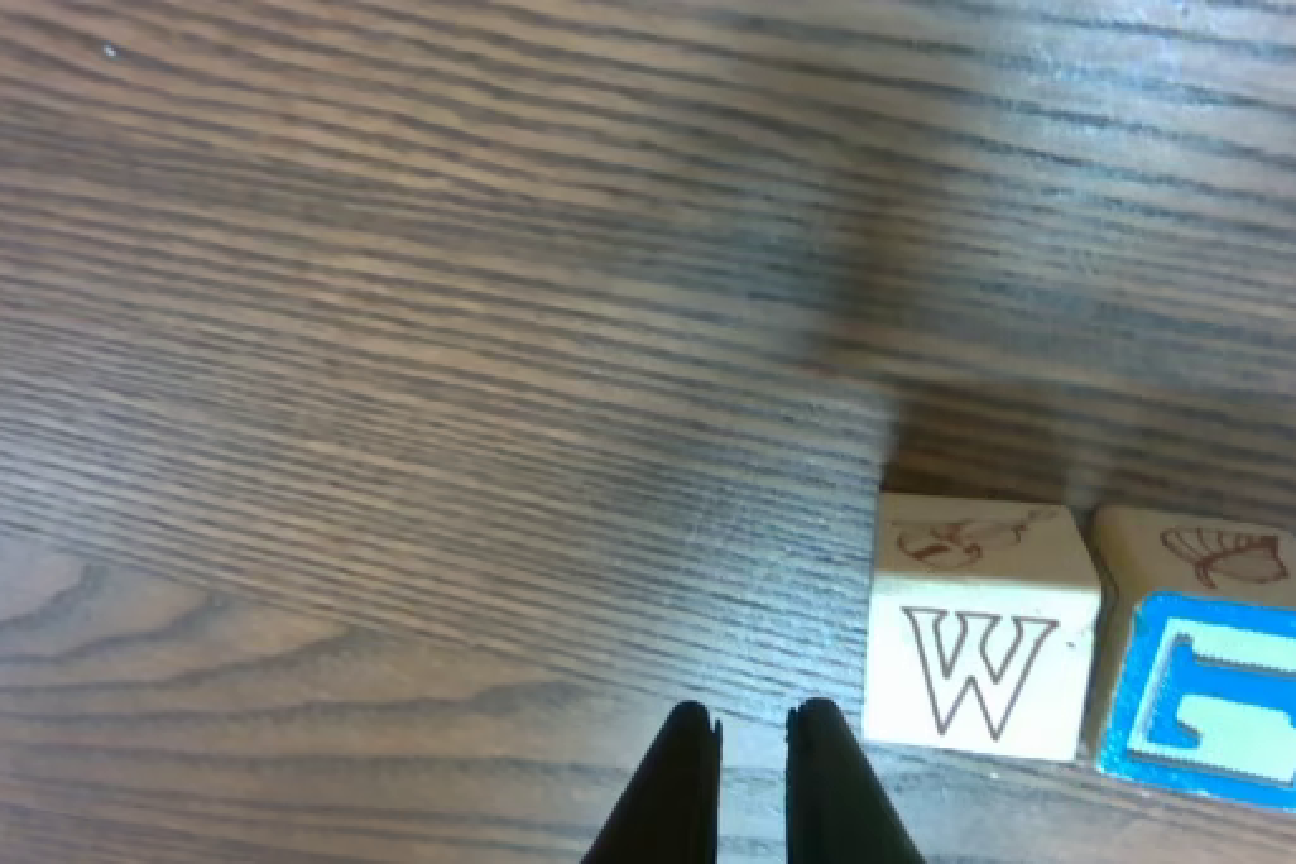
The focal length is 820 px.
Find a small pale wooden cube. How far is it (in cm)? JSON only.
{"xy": [986, 592], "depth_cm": 10.9}
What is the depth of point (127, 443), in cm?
16.7
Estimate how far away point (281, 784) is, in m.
0.190
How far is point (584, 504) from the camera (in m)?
0.151
